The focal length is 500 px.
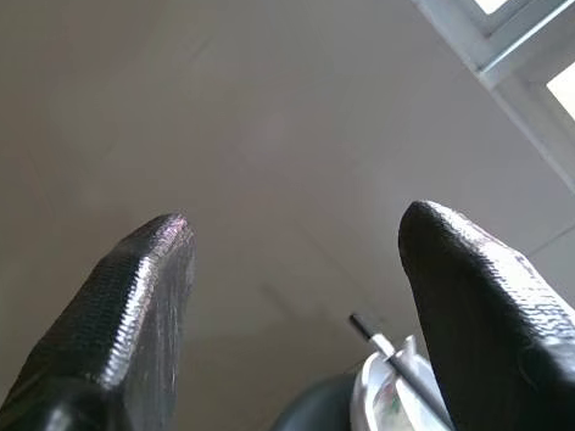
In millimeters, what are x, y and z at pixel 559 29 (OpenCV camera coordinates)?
(266, -182, 488)

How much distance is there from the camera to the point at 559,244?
1.630 feet

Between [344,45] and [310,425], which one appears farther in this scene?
[344,45]

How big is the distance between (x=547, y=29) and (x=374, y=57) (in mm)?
182

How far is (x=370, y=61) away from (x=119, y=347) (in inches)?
17.42

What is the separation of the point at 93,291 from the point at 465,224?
0.060 metres

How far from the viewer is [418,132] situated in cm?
47.6

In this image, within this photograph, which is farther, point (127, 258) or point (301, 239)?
point (301, 239)

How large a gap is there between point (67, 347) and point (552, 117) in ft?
1.869

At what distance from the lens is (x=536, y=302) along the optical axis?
2.64 inches

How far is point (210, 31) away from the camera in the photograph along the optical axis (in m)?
0.466

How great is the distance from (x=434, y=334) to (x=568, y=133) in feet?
1.745

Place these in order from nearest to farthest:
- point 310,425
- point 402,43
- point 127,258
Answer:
point 127,258, point 310,425, point 402,43

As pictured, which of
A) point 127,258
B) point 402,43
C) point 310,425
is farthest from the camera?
point 402,43

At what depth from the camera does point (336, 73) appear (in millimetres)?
467

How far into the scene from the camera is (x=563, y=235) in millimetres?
494

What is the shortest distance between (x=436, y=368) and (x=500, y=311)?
0.024 m

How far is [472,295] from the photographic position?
0.074 metres

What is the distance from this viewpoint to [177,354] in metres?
0.085

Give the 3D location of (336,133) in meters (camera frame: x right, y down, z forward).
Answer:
(0.048, -0.081, 0.486)

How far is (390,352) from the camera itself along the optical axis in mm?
365

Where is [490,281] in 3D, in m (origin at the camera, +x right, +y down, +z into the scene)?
(0.029, 0.009, 0.072)

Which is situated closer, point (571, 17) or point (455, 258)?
point (455, 258)
